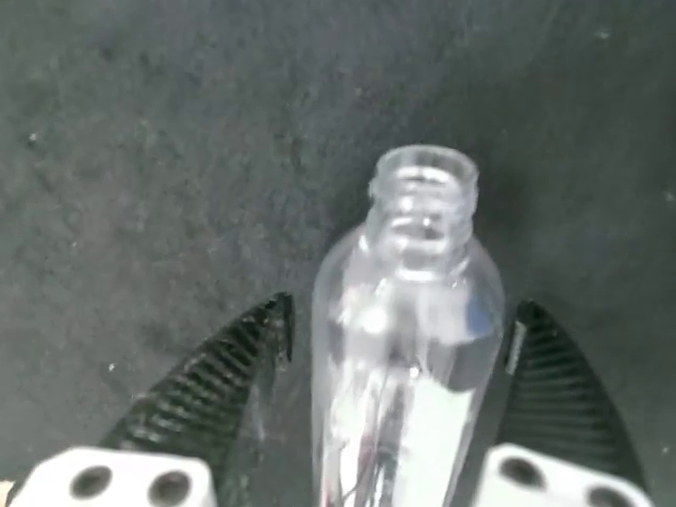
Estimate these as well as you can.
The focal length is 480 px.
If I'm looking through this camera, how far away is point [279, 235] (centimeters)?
11.9cm.
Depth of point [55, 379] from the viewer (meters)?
0.168m.
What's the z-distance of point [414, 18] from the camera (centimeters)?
8.6cm.
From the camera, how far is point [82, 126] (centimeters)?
11.0cm.
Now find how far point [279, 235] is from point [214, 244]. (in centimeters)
1.8cm.
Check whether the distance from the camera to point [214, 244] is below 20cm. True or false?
True.
